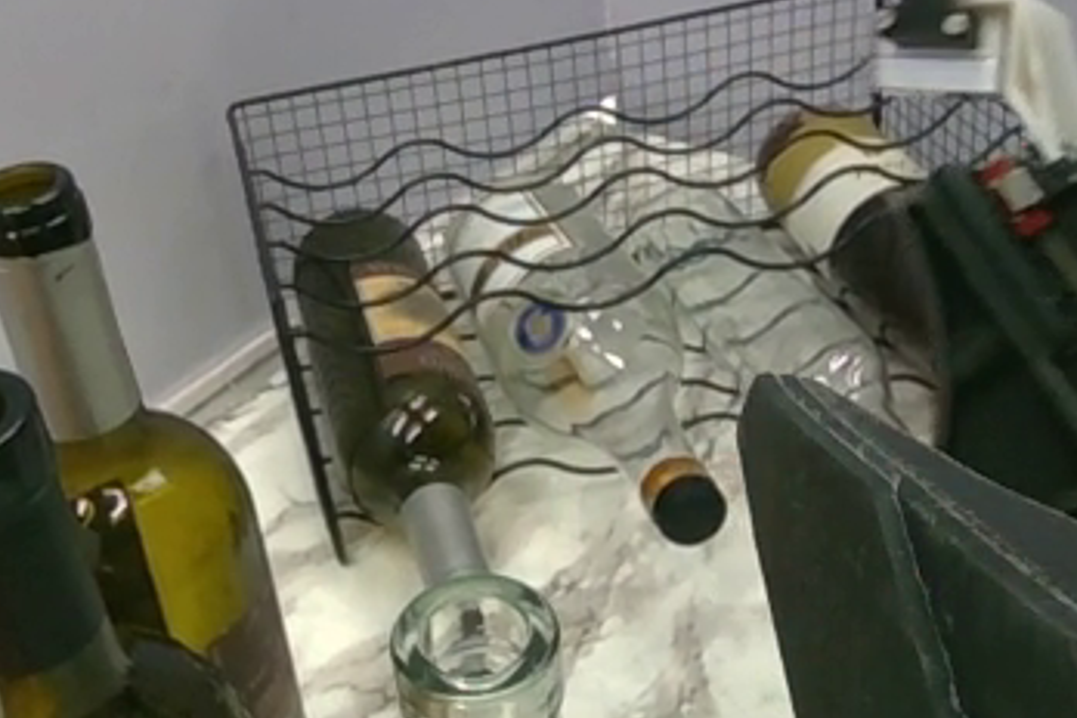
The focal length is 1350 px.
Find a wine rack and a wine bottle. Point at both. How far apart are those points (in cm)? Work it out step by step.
Wine rack: at (642, 106), depth ≈ 98.1 cm
Wine bottle: at (403, 400), depth ≈ 59.1 cm
Difference in the image plane ≈ 23.8 cm
Depth difference = 98.1 - 59.1 = 39.0 cm
Distance = sqrt(difference in the image plane^2 + depth difference^2) = sqrt(23.8^2 + 39.0^2) = 45.7 cm
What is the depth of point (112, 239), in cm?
68.5
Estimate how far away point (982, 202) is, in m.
0.30
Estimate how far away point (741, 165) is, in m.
0.88
